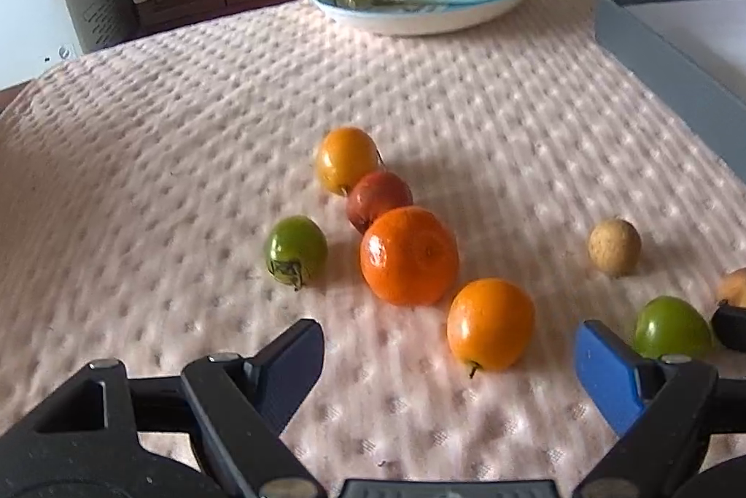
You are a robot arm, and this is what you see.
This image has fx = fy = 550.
If the photo were rotated 90 degrees clockwise, would the small orange @ [409, 261] appear below or above the small tan fruit @ [616, 244]?
a) below
b) above
b)
If a marble started at the small tan fruit @ [616, 244] and rolled straight toward the right edge of the photo, would it cross the photo's centre line?
a) yes
b) no
b)
For someone facing the lens head-on, which arm, right or left, would have to reach across their body to touch the padded table cover @ [109, 215]?
a) right
b) left
b)
To move the padded table cover @ [109, 215] farther from the frame's centre, would a left or right pan of the camera help?
a) right
b) left
a)
